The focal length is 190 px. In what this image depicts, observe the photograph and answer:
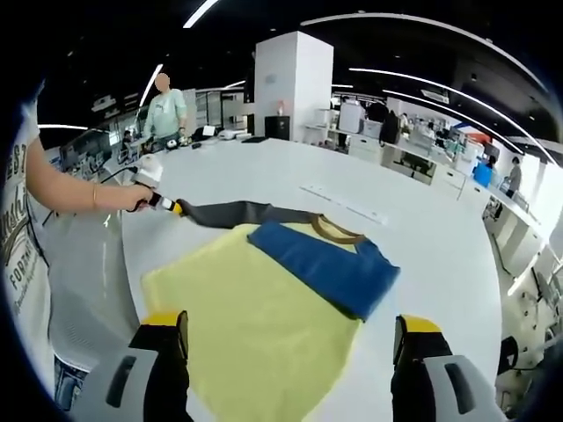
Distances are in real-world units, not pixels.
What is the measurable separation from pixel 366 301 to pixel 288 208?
1.060ft

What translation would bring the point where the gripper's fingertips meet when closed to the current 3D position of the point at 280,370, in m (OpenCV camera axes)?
(-0.022, 0.128, 0.062)

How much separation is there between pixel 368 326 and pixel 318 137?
3230 mm

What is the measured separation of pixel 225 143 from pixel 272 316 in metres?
1.381

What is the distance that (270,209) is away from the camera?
49.9 centimetres

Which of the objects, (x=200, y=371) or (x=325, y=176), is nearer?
(x=200, y=371)

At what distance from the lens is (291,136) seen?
2.693m

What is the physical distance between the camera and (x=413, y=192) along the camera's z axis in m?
0.683

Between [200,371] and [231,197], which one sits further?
[231,197]

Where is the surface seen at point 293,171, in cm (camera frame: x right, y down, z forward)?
(2.0, -23.8, 75.6)

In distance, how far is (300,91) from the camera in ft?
7.599

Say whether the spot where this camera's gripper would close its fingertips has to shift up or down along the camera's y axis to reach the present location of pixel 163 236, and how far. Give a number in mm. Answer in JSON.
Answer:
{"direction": "up", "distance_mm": 37}

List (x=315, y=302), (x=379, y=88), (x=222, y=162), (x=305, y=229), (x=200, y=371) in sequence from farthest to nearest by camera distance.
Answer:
(x=379, y=88), (x=222, y=162), (x=305, y=229), (x=315, y=302), (x=200, y=371)

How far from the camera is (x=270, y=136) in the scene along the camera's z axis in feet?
8.733

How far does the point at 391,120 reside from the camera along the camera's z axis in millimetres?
1734

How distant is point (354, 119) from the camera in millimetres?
2053

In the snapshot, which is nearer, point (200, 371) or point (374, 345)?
point (200, 371)

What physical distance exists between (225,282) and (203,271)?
0.054 metres

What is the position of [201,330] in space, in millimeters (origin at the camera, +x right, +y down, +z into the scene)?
(-131, 152, 226)

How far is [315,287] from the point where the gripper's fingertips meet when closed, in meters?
0.183

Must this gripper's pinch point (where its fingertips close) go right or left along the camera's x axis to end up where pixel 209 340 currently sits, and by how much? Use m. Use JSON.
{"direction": "left", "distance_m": 0.124}

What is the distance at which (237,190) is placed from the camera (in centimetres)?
60.0

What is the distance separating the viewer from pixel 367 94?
4921 millimetres

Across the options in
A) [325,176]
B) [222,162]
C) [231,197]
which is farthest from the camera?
[222,162]

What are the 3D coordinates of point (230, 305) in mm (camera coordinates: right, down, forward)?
(-91, 122, 268)

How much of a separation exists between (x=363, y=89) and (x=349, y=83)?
539 millimetres

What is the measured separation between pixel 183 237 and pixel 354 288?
389 millimetres
